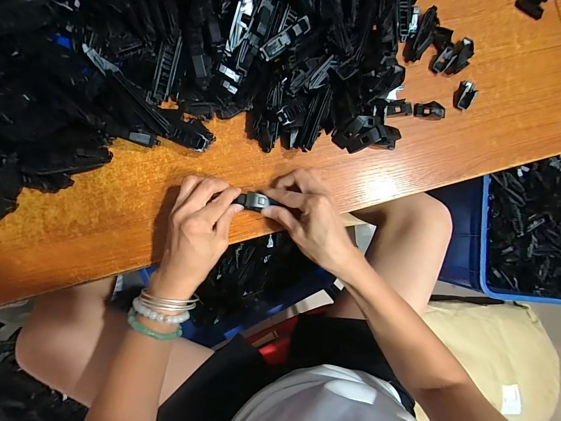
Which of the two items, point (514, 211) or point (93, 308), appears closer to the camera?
point (93, 308)

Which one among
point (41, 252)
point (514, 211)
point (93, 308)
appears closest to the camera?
point (41, 252)

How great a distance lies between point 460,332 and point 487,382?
0.537 feet

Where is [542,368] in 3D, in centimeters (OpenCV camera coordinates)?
(83.9, 50.4, 87.8)

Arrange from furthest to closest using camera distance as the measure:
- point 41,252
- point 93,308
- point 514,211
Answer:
point 514,211 → point 93,308 → point 41,252

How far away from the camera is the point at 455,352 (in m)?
0.898

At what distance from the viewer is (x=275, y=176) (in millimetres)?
347

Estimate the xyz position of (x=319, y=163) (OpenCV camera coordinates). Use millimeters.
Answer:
(51, -61, 357)

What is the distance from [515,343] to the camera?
87.4cm

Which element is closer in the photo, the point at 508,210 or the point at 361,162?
the point at 361,162

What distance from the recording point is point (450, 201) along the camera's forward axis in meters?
0.841

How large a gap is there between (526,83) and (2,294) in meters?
0.719

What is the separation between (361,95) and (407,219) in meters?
0.203

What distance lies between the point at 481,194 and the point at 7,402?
1.190 m

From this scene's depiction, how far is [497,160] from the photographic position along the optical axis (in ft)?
1.253

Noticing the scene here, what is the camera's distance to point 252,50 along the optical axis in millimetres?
305

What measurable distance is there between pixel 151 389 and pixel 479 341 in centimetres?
100.1

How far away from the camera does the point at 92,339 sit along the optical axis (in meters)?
0.360

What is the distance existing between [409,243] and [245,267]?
1.404 feet

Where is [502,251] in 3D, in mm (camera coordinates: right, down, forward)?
(605, 113, 747)

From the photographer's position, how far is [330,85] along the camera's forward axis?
1.076ft

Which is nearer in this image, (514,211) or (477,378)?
(514,211)

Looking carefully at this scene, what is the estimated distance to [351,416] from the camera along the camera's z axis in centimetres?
24.2
